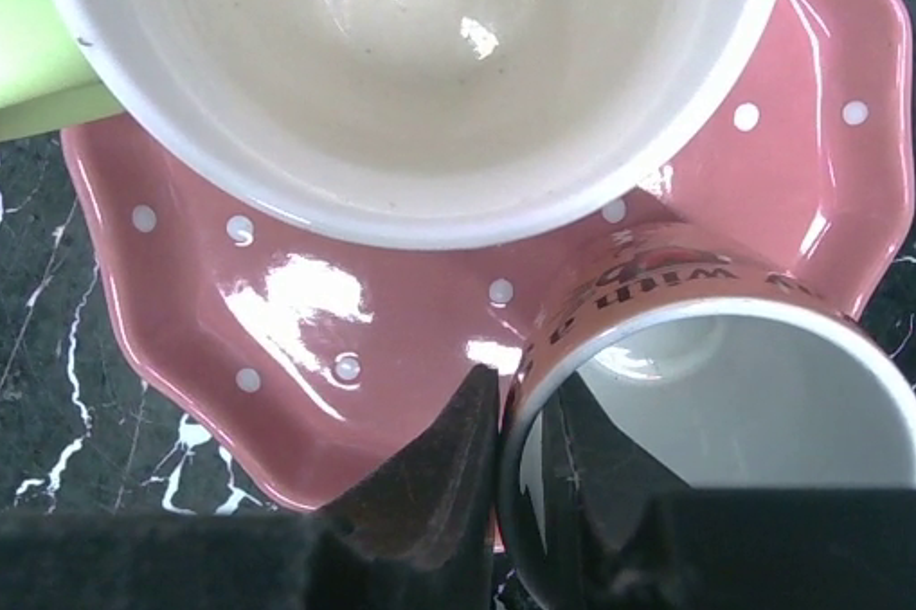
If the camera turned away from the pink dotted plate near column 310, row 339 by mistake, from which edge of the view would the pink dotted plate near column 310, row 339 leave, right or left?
left
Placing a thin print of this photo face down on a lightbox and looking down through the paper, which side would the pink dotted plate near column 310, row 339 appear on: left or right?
right
